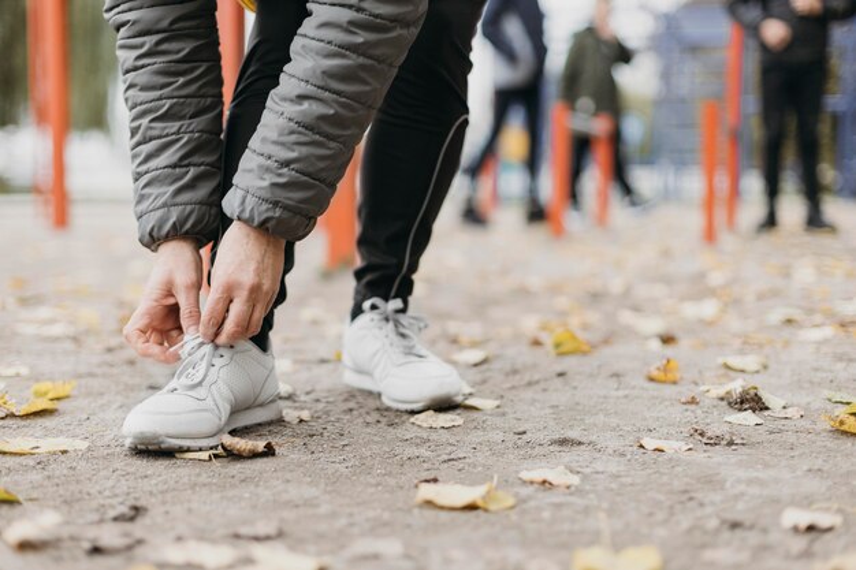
- the white sneaker seen at x=207, y=398 depth (from camera): 239 cm
- camera depth of the shoelace seen at x=398, y=323: 274 cm
- the shoe sole seen at x=205, y=442 to the white stripe on pant leg seen at x=425, y=205 dist: 61 cm
- depth to the shoe sole seen at x=205, y=442: 237 cm
- pixel x=183, y=166 depth: 235 cm
- camera-to-white stripe on pant leg distance: 267 cm
